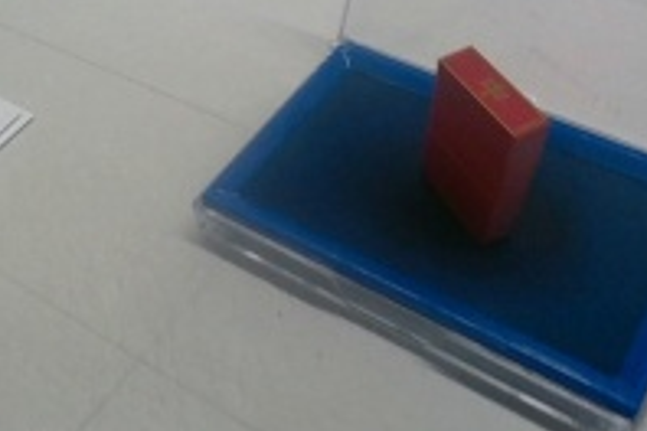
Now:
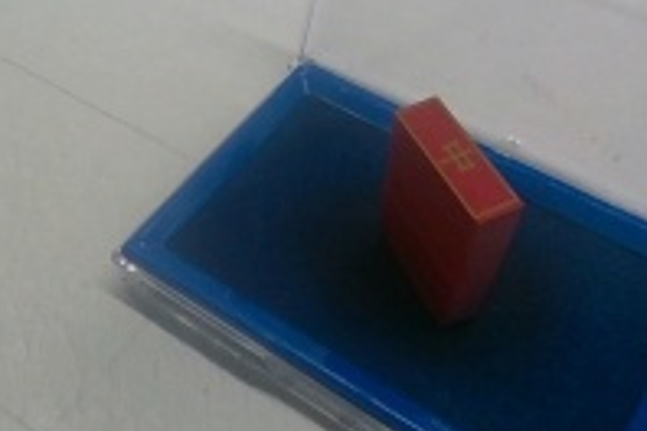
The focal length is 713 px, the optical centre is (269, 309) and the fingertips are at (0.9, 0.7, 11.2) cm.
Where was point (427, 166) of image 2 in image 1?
[467, 98]
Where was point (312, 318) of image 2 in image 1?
[370, 243]
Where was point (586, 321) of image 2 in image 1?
[602, 236]
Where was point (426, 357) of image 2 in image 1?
[470, 269]
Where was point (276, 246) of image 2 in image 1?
[333, 189]
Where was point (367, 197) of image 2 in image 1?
[408, 146]
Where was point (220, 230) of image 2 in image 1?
[284, 178]
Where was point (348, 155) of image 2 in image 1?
[389, 115]
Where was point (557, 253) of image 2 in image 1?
[573, 183]
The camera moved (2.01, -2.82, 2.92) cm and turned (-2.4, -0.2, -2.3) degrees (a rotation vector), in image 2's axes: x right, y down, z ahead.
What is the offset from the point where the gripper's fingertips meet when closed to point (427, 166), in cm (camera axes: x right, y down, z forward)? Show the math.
Same point in image 1: (467, 98)
Lens distortion: small
With the camera's turn undone = (467, 98) rotated by (2.4, 0.2, 2.3) degrees = (481, 73)
Parallax in y = 73 - 166 = -93 px
Pixels from centre = 73 - 309 = -236 px
Depth = (focal length × move down - pixels from centre × move ahead) / parallax = (713 × (-2.82) - (-236) × 2.92) / (-93) = (-2010.66 - (-689.12)) / (-93) = -1321.54 / (-93) = 14.2 cm
Right of the camera = (x - centre x) × depth / focal length = (427 - 269) × 14.2 / 713 = 3.1 cm
Down from the camera = (y - centre y) × depth / focal length = (166 - 309) × 14.2 / 713 = -2.8 cm
Offset = (right, down, depth) - fingertips = (3.1, -2.8, 14.2) - (0.9, 0.7, 11.2) = (2.2, -3.5, 3.0) cm
Between the fingers? no
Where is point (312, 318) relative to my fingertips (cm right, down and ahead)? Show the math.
Same point in image 1: (370, 243)
Lens distortion: small
With the camera's turn undone = (370, 243) rotated by (2.4, 0.2, 2.3) degrees = (376, 217)
Parallax in y = 217 - 318 = -101 px
Pixels from centre = 217 - 309 = -92 px
Depth = (focal length × move down - pixels from centre × move ahead) / parallax = (713 × (-2.82) - (-92) × 2.92) / (-101) = (-2010.66 - (-268.64)) / (-101) = -1742.02 / (-101) = 17.2 cm
Right of the camera = (x - centre x) × depth / focal length = (312 - 269) × 17.2 / 713 = 1.0 cm
Down from the camera = (y - centre y) × depth / focal length = (318 - 309) × 17.2 / 713 = 0.2 cm
Offset = (right, down, depth) - fingertips = (1.0, 0.2, 17.2) - (0.9, 0.7, 11.2) = (0.1, -0.5, 6.0) cm
Between the fingers? no
